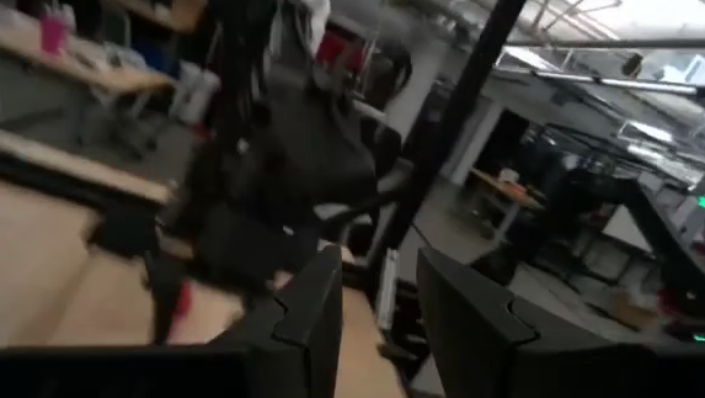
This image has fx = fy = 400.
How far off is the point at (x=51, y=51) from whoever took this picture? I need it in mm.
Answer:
That's 1692 mm.
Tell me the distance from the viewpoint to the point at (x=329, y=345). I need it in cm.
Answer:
Maybe 8.0 cm.
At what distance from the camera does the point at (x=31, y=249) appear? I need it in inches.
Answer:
Around 20.2 in.
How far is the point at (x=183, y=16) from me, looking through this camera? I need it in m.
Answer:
The camera is 3.708 m from the point at (x=183, y=16).
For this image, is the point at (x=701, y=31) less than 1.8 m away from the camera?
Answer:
Nope.
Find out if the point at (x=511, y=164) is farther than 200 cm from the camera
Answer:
Yep.
